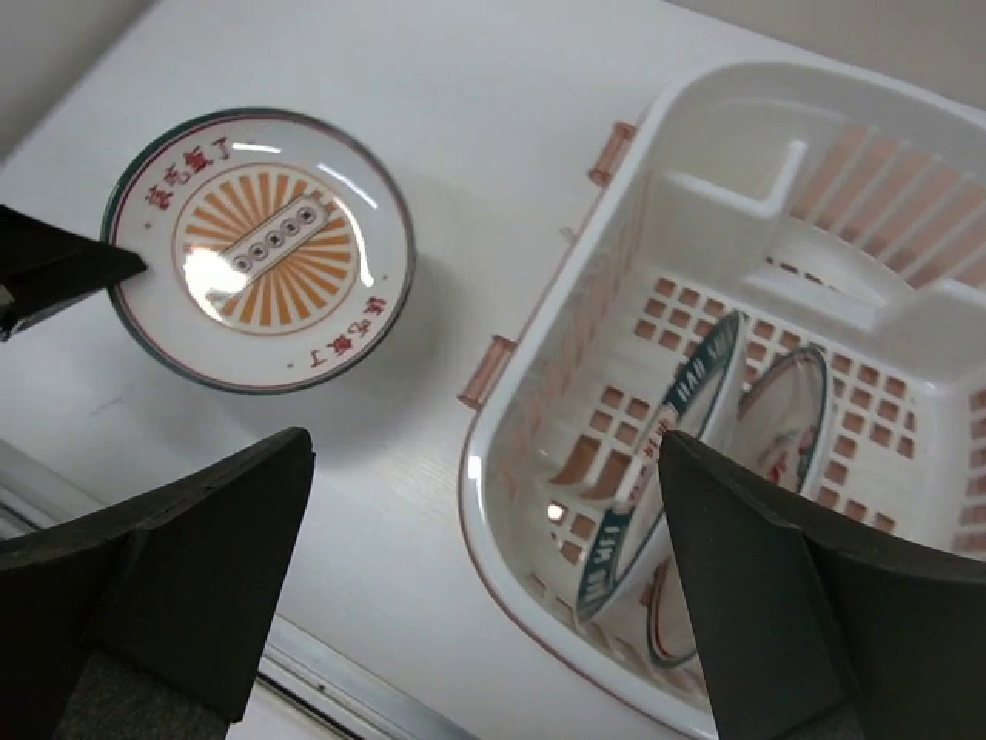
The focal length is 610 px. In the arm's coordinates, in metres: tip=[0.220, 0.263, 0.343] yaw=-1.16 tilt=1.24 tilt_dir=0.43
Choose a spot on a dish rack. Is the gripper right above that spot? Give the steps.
Dish rack: pixel (809, 199)
Spot straight below the gripper: (527, 547)
Error right in the image: about 0.229 m
Error up in the image: about 0.262 m
Image right, in the arm's axes = (cos(yaw), sin(yaw)) = (cos(-1.16), sin(-1.16)) = (0.399, -0.917)
Image up, in the arm's axes = (-sin(yaw), cos(yaw)) = (0.917, 0.399)
Move = error right * image right + error up * image up = 0.229 * (0.399, -0.917) + 0.262 * (0.917, 0.399) = (0.332, -0.105) m
New position = tip + move = (0.220, 0.263) + (0.332, -0.105) = (0.552, 0.158) m
Distance to move = sqrt(0.332^2 + (-0.105)^2) = 0.348 m
Lined up (within 0.02 m)? 0.348 >= 0.02, so no
